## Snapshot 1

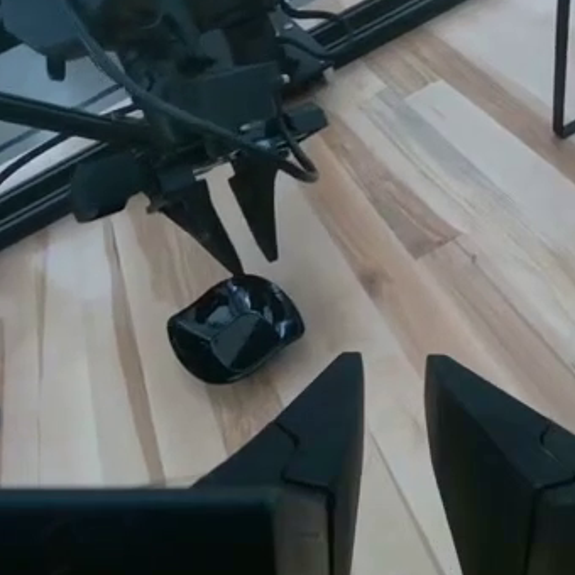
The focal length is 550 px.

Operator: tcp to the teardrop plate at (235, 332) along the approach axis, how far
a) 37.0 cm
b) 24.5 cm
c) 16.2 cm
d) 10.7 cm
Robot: b
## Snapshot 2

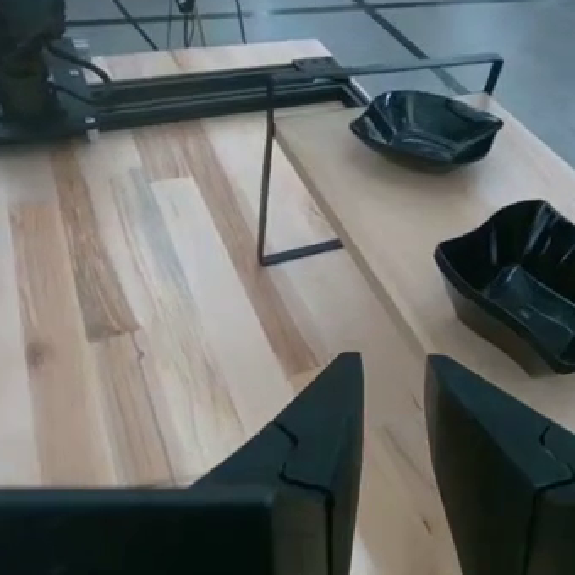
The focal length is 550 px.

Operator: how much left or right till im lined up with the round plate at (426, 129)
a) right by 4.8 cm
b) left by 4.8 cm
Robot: a
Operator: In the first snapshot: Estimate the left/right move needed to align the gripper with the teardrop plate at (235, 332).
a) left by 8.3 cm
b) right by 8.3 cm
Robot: a
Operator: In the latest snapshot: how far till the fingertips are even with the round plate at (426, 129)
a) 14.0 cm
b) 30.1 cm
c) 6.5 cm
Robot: b
